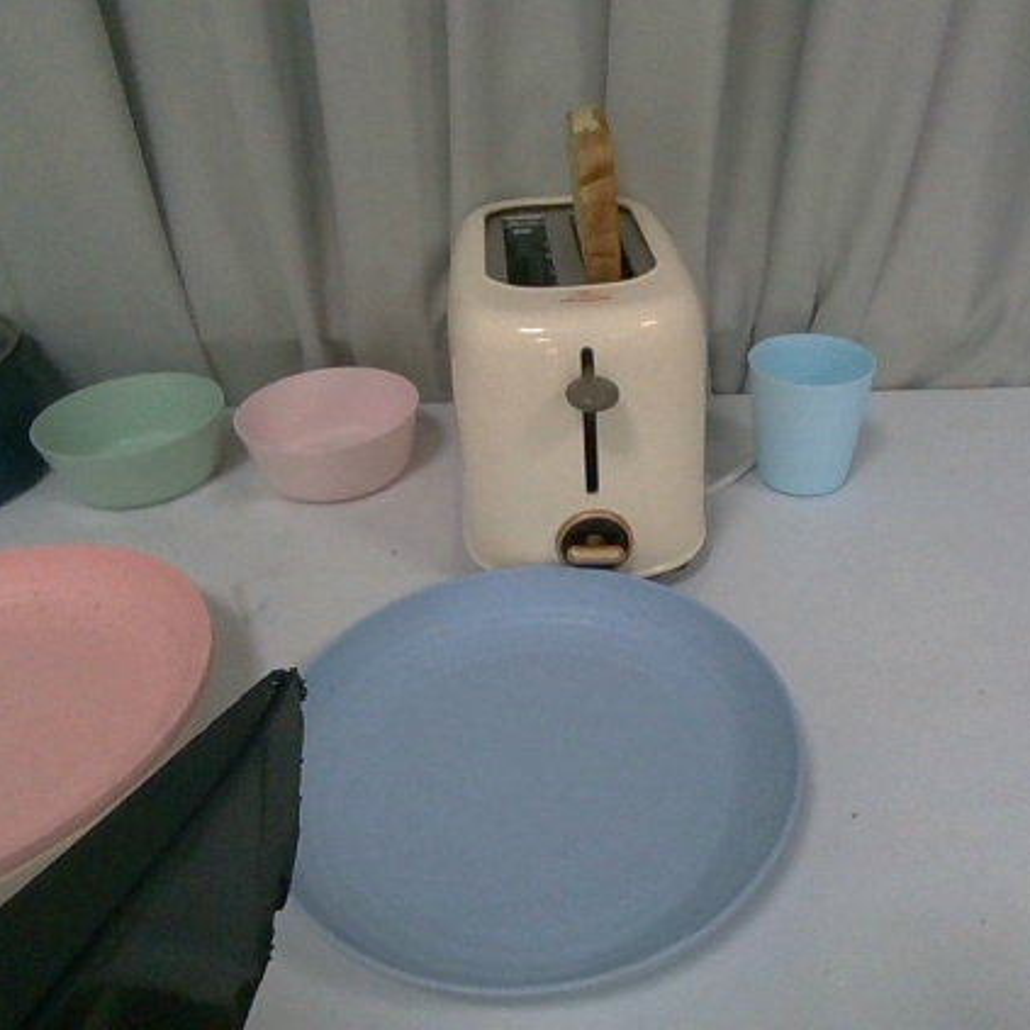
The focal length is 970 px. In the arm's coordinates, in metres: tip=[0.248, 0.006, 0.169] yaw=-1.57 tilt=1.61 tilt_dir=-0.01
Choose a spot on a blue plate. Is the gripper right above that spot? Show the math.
Blue plate: pixel (556, 751)
Where the gripper would land: below the picture
Offset right in the picture ≈ -0.026 m
Offset up in the picture ≈ 0.243 m
Picture right, in the arm's axes = (cos(yaw), sin(yaw)) = (cos(-1.57), sin(-1.57)) = (0.001, -1.000)
Picture up, in the arm's axes = (-sin(yaw), cos(yaw)) = (1.000, 0.001)
Move = offset right · picture right + offset up · picture up = -0.026 · (0.001, -1.000) + 0.243 · (1.000, 0.001) = (0.243, 0.026) m
Target = tip + move = (0.248, 0.006) + (0.243, 0.026) = (0.491, 0.032) m
Distance to move = √(0.243² + 0.026²) = 0.244 m
Lined up (within 0.02 m)? 0.244 ≥ 0.02, so no
